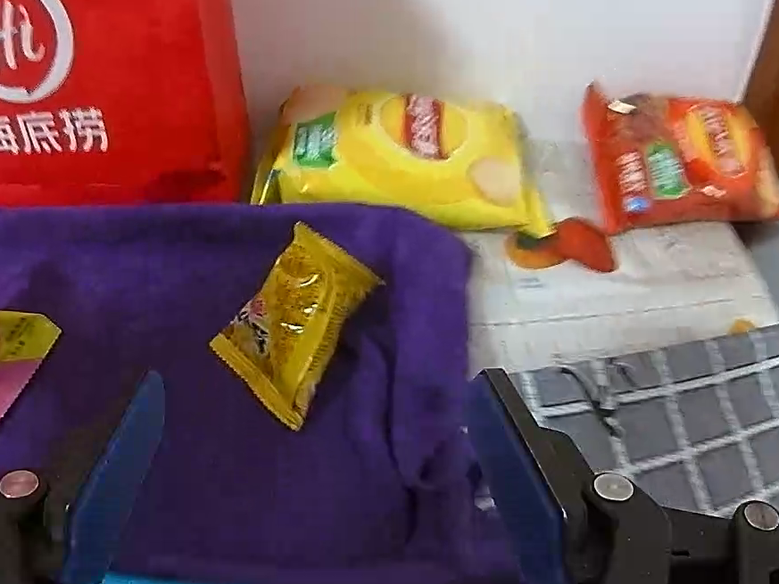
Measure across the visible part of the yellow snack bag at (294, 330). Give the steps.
Actual span ≈ 8.3 cm
Edge pixels: (251, 390), (350, 255)
Span in pixels = √((350 − 251)² + (390 − 255)²) = 167 px
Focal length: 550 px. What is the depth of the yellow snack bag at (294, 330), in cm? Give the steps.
Distance from the camera = focal length × actual span / span in pixels = 550 × 8.3 / 167 = 27.3 cm
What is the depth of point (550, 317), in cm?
29.8
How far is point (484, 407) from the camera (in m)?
0.100
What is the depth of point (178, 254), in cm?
32.6
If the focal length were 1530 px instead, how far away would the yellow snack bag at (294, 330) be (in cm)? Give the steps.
Distance from the camera = focal length × actual span / span in pixels = 1530 × 8.3 / 167 = 76.0 cm
